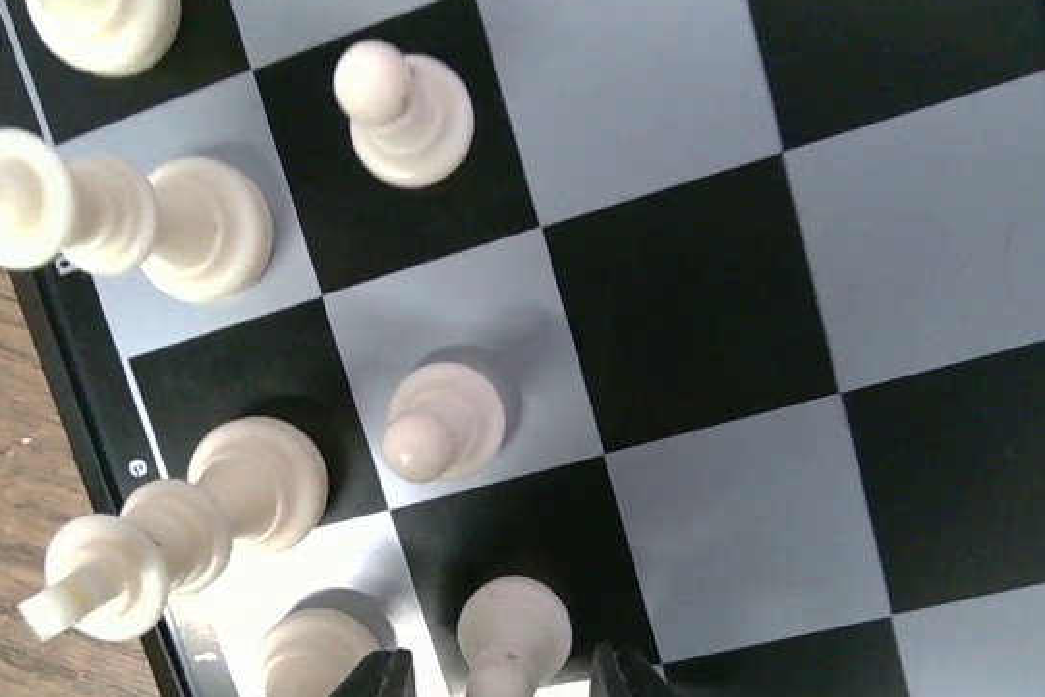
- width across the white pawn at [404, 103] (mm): 15
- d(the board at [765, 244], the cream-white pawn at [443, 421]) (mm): 48
